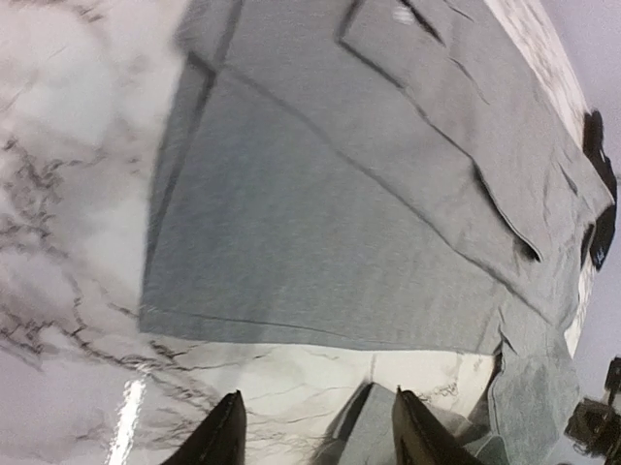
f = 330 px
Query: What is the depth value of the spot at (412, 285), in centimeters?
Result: 21.1
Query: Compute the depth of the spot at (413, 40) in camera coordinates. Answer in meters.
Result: 0.194
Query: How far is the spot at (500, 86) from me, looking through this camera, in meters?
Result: 0.248
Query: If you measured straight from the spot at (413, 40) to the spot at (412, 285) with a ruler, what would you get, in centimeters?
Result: 17.1
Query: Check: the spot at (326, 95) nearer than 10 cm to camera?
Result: no
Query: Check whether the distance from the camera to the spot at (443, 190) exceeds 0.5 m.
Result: no
